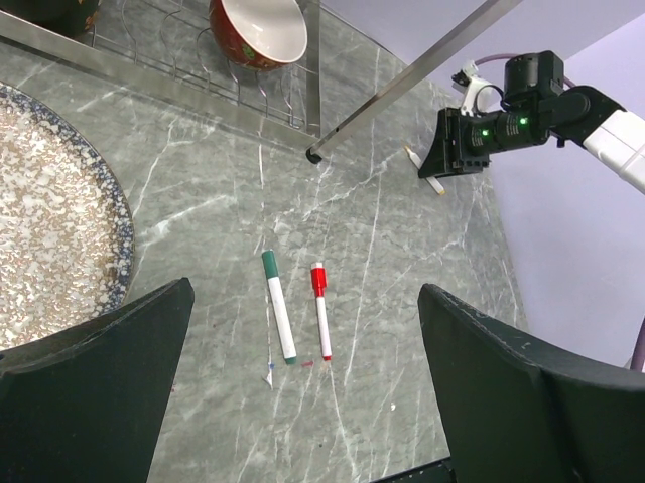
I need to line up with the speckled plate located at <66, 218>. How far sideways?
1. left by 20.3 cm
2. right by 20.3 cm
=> 1. left by 20.3 cm
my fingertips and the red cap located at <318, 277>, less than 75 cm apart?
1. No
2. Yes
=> 2. Yes
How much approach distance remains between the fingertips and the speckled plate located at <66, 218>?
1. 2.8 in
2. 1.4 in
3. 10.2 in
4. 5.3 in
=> 4. 5.3 in
